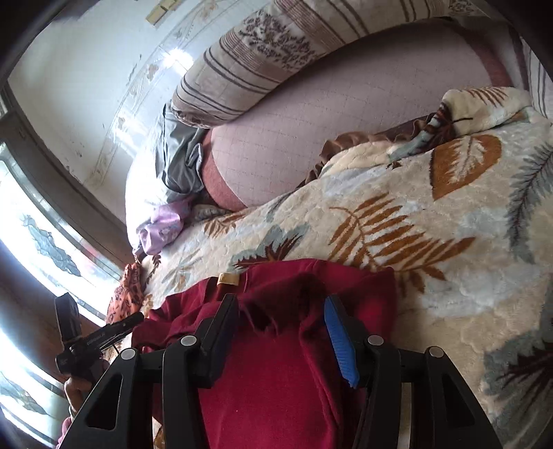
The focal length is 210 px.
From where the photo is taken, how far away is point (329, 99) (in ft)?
0.96

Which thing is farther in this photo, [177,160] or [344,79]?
[177,160]

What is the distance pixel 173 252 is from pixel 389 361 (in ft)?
1.92

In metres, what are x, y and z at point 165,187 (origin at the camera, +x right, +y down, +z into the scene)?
(-0.298, -0.156, 0.495)

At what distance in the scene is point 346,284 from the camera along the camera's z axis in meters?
0.19

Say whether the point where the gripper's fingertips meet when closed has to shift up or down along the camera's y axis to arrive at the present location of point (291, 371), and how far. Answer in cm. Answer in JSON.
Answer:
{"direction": "down", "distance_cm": 7.1}

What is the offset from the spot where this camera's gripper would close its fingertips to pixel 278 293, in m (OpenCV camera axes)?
(0.000, 0.008, 0.069)

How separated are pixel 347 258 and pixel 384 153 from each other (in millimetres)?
188

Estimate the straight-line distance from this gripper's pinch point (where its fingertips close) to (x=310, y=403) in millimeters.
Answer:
90

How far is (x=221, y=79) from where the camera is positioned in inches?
9.87

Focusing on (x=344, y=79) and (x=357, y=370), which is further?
(x=344, y=79)

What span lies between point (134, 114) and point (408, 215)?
953 mm

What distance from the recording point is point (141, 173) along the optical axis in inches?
24.12

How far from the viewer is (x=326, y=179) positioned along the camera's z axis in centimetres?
33.3

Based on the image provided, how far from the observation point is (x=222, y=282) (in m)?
0.31

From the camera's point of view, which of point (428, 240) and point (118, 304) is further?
point (118, 304)

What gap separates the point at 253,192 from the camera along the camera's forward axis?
45.4 cm

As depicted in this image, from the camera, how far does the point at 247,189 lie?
455 millimetres

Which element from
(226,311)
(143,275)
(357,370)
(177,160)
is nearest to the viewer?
(357,370)

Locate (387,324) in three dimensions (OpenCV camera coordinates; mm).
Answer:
(84, 60, 139)

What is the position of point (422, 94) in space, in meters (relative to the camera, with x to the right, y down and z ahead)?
(0.235, -0.246, 0.218)

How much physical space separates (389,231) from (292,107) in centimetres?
27.6

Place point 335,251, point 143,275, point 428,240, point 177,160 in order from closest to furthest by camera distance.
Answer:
point 428,240, point 335,251, point 177,160, point 143,275

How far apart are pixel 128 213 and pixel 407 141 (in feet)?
3.23

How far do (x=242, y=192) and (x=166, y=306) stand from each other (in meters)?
0.29

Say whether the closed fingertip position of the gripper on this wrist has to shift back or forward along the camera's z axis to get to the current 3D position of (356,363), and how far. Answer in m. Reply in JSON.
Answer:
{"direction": "back", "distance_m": 0.061}

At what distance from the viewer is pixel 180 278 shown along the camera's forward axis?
45.3 cm
